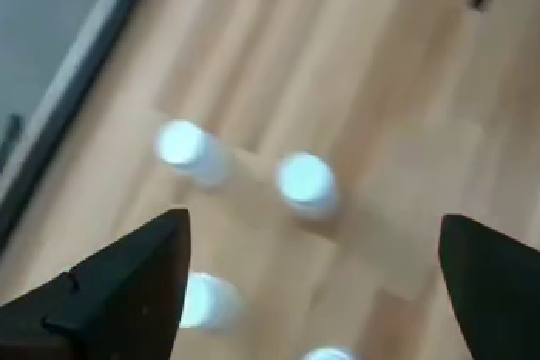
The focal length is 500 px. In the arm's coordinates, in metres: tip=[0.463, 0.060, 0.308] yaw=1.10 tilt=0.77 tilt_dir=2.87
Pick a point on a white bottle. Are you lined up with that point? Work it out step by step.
White bottle: pixel (190, 150)
Spot straight below the gripper: (367, 328)
Error right in the picture ≈ -0.120 m
Error up in the picture ≈ 0.123 m
Picture right, in the arm's axes = (cos(yaw), sin(yaw)) = (cos(1.10), sin(1.10)) = (0.454, 0.891)
Picture up, in the arm's axes = (-sin(yaw), cos(yaw)) = (-0.891, 0.454)
Move = error right * picture right + error up * picture up = -0.120 * (0.454, 0.891) + 0.123 * (-0.891, 0.454) = (-0.164, -0.051) m
Target = tip + move = (0.463, 0.060) + (-0.164, -0.051) = (0.299, 0.009) m
Distance to move = sqrt((-0.164)^2 + (-0.051)^2) = 0.172 m
Lined up (within 0.02 m)? 0.172 >= 0.02, so no
